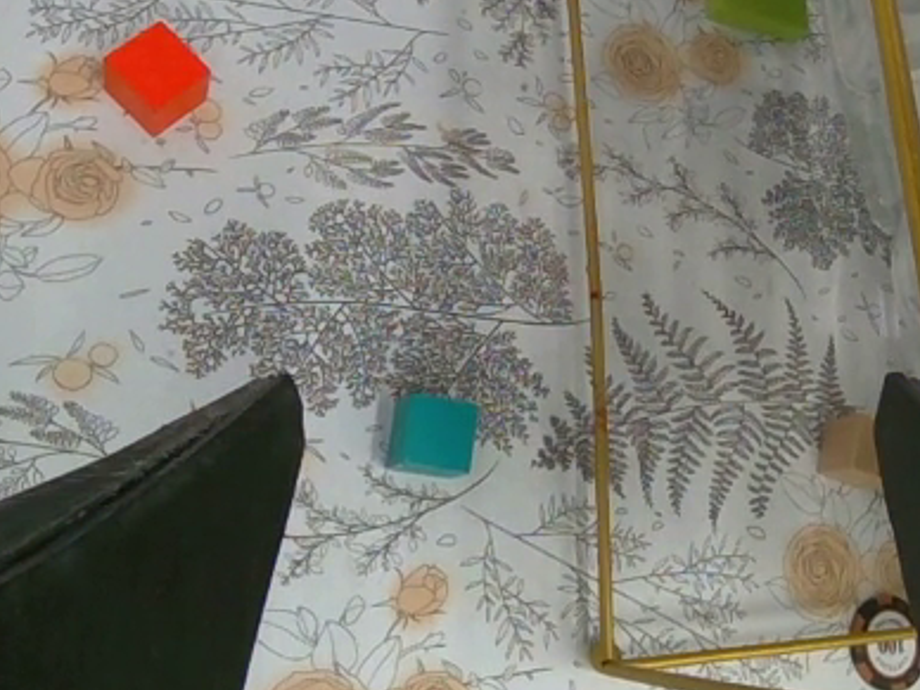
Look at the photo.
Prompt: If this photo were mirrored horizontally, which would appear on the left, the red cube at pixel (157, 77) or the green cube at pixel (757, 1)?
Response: the green cube

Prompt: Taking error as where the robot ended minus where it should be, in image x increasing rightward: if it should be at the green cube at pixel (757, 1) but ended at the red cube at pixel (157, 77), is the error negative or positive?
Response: negative

